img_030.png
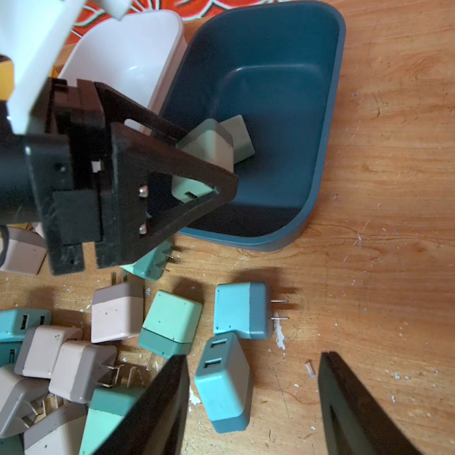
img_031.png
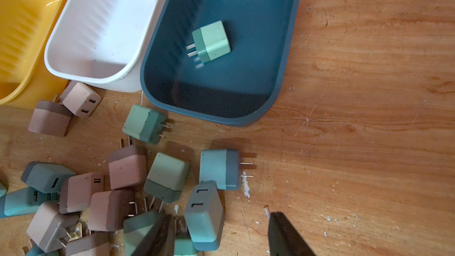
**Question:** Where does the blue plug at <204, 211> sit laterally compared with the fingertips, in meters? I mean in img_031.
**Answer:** 0.016 m to the left

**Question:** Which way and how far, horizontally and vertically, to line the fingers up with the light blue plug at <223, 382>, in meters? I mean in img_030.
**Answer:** 0.020 m to the left, 0.076 m down

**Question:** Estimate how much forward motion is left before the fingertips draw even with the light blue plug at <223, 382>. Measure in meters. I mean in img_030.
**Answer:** about 0.044 m

